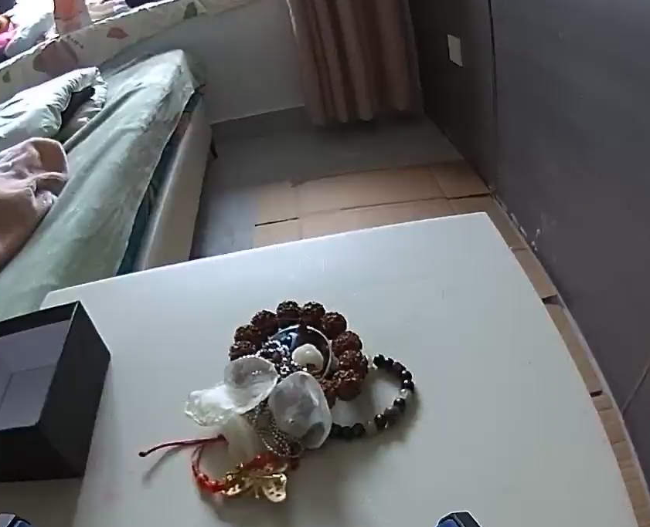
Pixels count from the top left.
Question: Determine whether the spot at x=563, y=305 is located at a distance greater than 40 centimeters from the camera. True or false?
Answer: true

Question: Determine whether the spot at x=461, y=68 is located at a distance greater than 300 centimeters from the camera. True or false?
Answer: false

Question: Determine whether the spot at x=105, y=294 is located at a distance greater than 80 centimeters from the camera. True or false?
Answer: false

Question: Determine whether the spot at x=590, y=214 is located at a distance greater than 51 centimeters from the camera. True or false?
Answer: true

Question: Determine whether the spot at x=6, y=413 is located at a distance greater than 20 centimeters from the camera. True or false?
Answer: true

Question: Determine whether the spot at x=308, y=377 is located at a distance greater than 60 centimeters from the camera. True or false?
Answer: false

